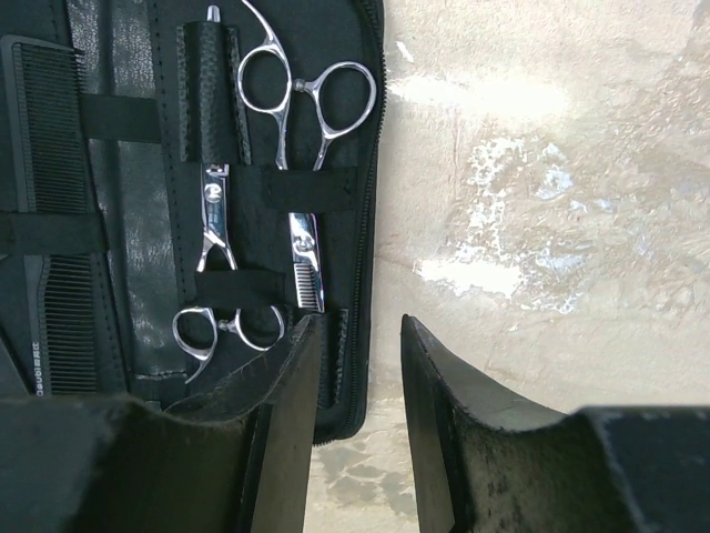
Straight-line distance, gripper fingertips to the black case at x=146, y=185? 11.9 cm
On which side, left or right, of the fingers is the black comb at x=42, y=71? left
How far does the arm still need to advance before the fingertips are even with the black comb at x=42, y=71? 9.2 cm
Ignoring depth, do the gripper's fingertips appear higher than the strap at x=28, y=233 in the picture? no
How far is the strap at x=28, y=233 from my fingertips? 15.9 cm
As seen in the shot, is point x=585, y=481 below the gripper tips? yes
